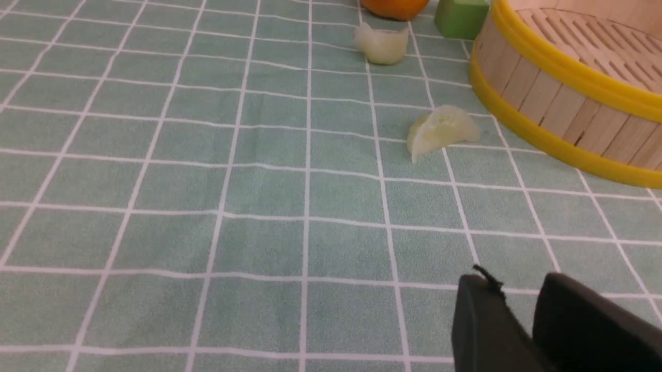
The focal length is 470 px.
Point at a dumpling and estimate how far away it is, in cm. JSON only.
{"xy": [442, 132], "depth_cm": 32.9}
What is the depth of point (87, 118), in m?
0.298
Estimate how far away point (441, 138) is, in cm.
33.0
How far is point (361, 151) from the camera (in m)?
0.313
